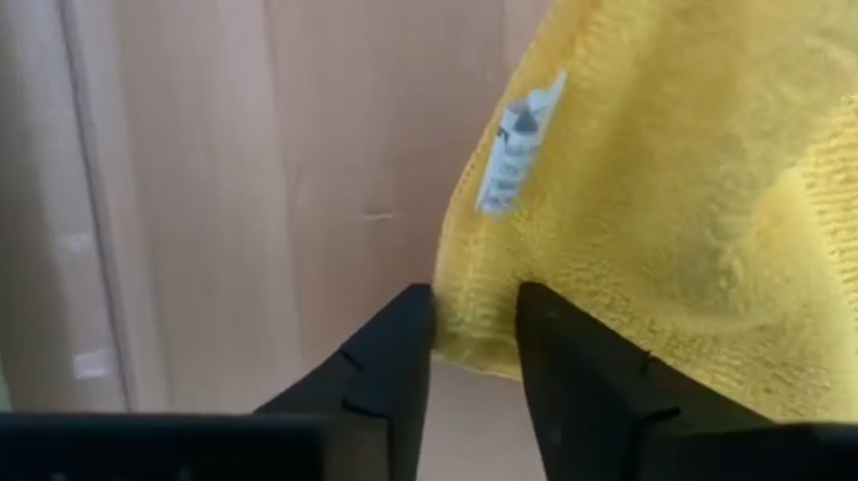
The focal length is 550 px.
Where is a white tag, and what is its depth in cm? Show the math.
Location: (527, 115)
Endpoints: (487, 212), (538, 89)
Apparent size = √((538 − 487)² + (212 − 89)²) = 133 px
Real size ≈ 2.3 cm
Depth = focal length × real size / apparent size = 550 × 2.3 / 133 = 9.5 cm
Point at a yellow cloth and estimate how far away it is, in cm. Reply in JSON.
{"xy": [736, 216], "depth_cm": 8.9}
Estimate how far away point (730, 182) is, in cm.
8.8
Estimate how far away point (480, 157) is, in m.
0.10
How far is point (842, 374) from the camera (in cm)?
9.4
